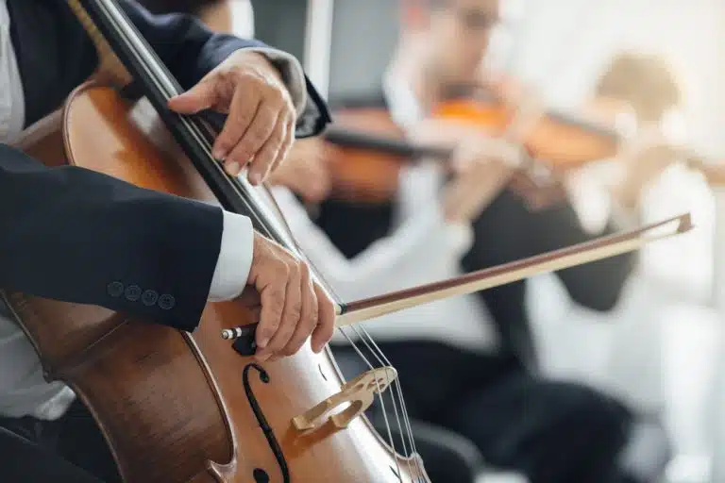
Please report the distance between the lens and the white dress shirt at [402, 255]. Roughly is fine. Answer: 250 cm.
So how far is the white dress shirt at [402, 255] from the white shirt cuff at [232, 258]? Roughly is fine. Answer: 127 cm.
